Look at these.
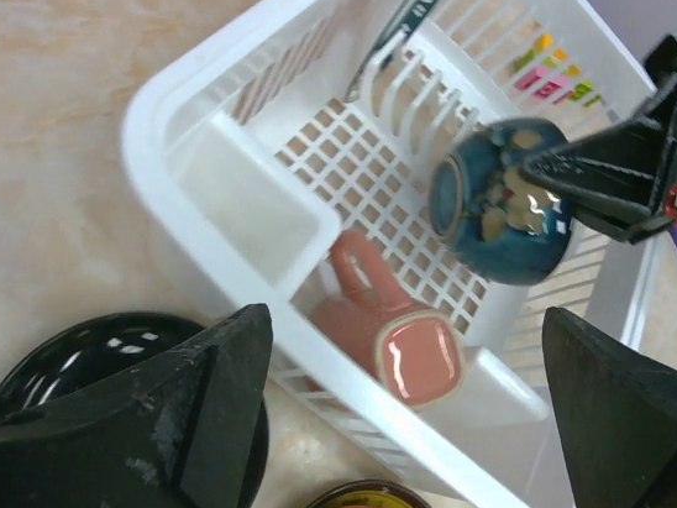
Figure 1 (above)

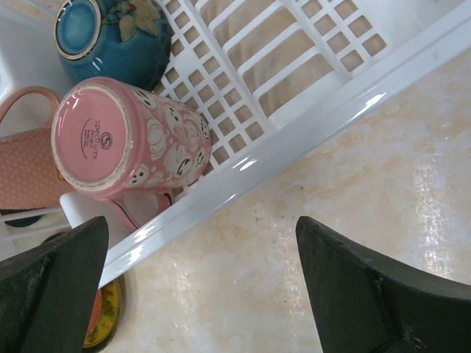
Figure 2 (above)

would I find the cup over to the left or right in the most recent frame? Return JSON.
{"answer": "left"}
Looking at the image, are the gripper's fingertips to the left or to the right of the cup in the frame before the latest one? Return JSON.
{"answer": "left"}
